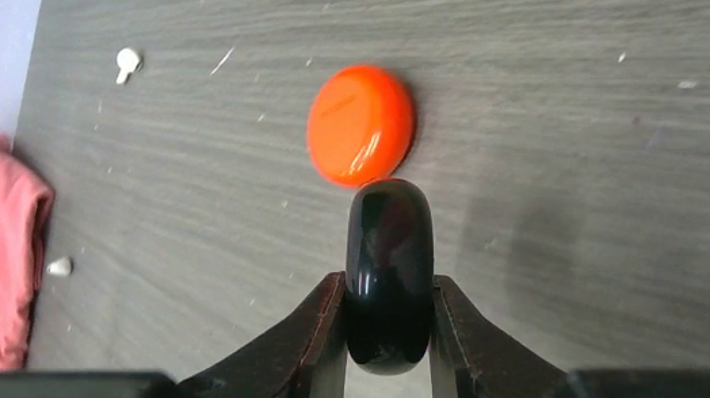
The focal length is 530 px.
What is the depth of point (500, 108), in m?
0.186
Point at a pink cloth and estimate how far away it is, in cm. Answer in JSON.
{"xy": [11, 202], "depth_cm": 48.8}
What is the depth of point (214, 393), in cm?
6.9
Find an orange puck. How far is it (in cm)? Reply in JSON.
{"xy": [359, 121], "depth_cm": 20.2}
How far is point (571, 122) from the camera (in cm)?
16.8
